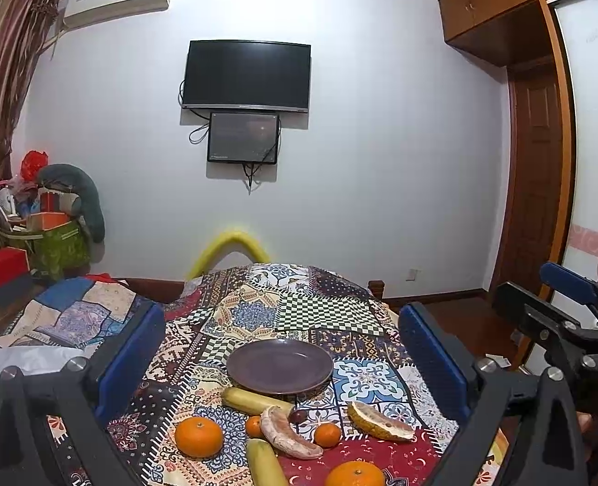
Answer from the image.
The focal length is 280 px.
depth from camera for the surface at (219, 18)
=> I'd estimate 129 cm.
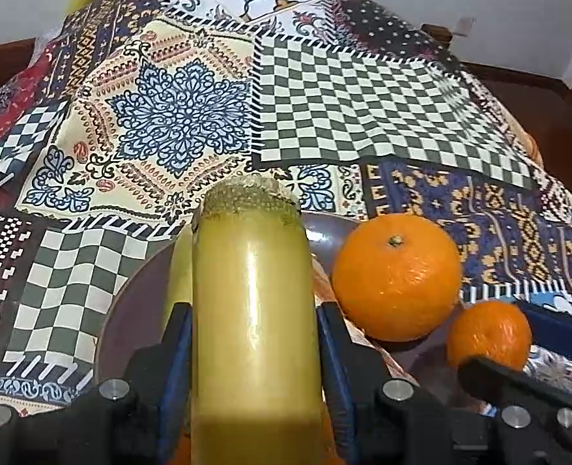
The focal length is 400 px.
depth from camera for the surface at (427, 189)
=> I'd estimate 28 cm.
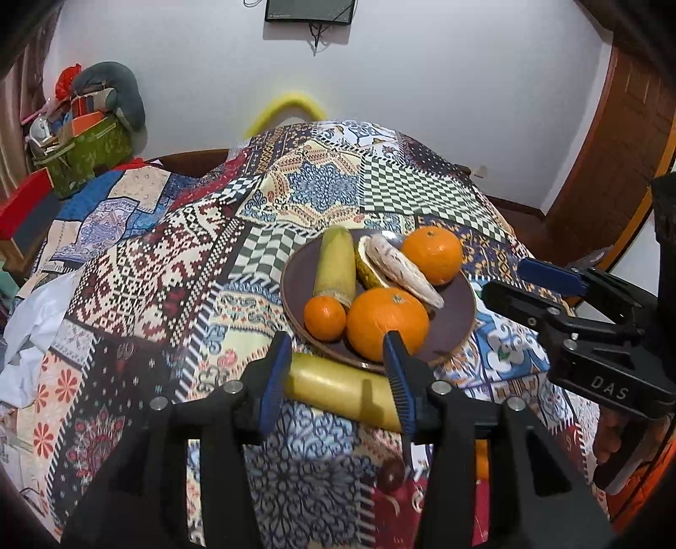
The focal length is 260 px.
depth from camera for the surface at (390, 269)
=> I'd estimate 23 cm.
